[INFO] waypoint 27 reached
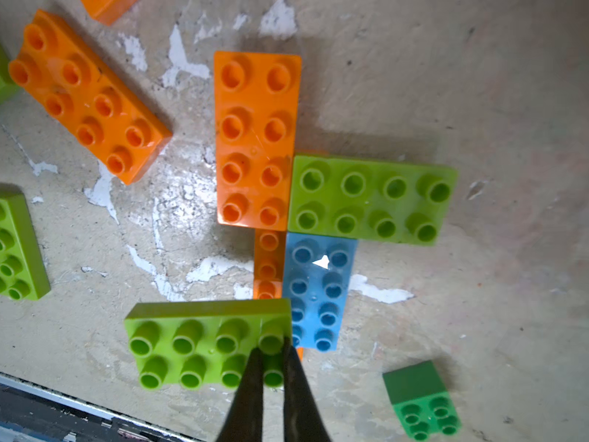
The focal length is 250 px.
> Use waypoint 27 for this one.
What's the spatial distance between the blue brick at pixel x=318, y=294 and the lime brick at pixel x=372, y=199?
About 5.0 cm.
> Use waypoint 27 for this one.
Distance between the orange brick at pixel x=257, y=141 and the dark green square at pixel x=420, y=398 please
About 16.0 cm.
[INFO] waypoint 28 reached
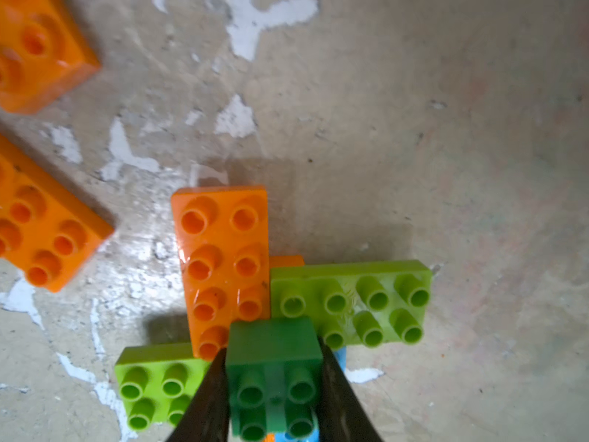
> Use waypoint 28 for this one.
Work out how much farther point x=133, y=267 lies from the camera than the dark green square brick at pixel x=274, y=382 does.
About 2.1 cm.
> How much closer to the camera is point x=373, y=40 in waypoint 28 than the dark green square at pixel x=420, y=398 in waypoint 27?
5.9 cm.
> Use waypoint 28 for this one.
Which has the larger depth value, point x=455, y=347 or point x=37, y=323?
Point x=455, y=347.
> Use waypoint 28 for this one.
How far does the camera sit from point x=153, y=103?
About 8.5 cm.
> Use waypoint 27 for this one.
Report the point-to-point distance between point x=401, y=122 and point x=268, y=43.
About 6.5 cm.
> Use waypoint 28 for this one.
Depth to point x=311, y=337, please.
About 8.8 cm.
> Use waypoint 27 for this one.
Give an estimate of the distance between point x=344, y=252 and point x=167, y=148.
About 9.7 cm.
